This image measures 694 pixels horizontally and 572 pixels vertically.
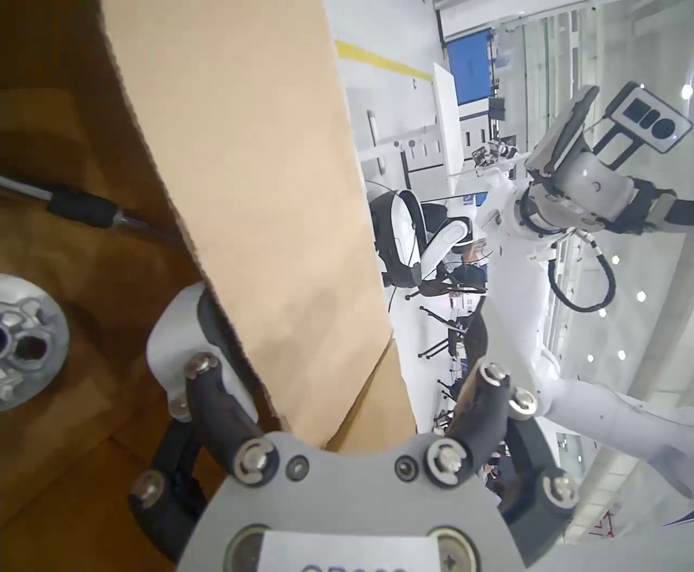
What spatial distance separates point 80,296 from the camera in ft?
0.517

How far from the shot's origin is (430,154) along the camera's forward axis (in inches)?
106.18

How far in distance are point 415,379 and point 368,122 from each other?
8.683 feet

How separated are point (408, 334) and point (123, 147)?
2827mm

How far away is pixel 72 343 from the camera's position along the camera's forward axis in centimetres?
15.4

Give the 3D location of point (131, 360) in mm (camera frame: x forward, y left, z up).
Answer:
(181, 162, -54)

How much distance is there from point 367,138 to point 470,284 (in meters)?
1.707

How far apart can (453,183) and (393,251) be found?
0.572 m

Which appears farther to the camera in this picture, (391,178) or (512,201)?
(391,178)

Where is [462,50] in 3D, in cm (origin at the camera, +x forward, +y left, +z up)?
(528.9, -234.6, 512.2)

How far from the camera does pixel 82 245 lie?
15.8cm

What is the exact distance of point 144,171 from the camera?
6.87 inches

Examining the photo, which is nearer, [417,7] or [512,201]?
[512,201]

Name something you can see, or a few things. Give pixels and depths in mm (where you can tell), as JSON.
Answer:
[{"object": "black sleeve", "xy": [81, 210], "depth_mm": 146}, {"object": "silver metal hub", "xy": [27, 347]}]

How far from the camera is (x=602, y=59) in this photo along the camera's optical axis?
4.432 metres

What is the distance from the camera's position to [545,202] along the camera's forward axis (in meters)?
0.244

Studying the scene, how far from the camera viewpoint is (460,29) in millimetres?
4893

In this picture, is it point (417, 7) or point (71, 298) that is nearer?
point (71, 298)
